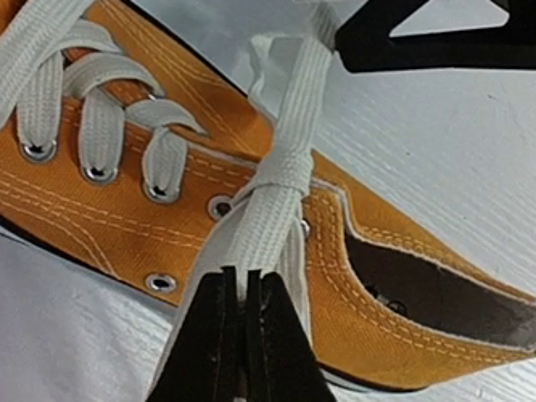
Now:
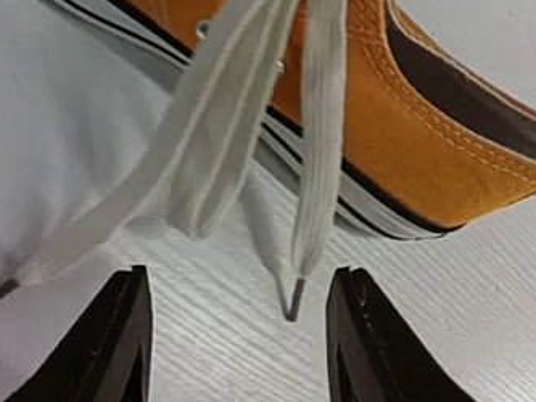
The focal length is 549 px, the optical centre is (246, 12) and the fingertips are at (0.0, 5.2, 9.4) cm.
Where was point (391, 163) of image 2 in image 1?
[363, 363]
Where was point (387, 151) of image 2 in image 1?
[358, 357]
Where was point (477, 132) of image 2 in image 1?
[447, 331]
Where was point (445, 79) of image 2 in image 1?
[413, 274]
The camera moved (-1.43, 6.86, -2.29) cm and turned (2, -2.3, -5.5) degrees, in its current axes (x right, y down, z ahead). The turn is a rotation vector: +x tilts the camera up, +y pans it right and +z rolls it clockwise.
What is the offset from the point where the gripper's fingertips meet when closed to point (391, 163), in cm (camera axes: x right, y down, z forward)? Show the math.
Match in image 1: (363, 363)
Lens distortion: too large to triangulate
Depth by eye: about 15.8 cm
Right of the camera: about 4.4 cm
Down from the camera: about 4.6 cm
Offset = (right, down, depth) - fingertips = (4.4, 4.6, 15.8) - (0.0, 5.2, 9.4) = (4.4, -0.6, 6.4) cm
Is that point where the fingertips would close? no
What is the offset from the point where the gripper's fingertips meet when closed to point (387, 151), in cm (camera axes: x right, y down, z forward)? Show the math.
Match in image 1: (358, 357)
Lens distortion: too large to triangulate
Depth by eye: about 15.7 cm
Right of the camera: about 4.2 cm
Down from the camera: about 4.2 cm
Offset = (right, down, depth) - fingertips = (4.2, 4.2, 15.7) - (0.0, 5.2, 9.4) = (4.2, -1.0, 6.3) cm
Is that point where the fingertips would close? no
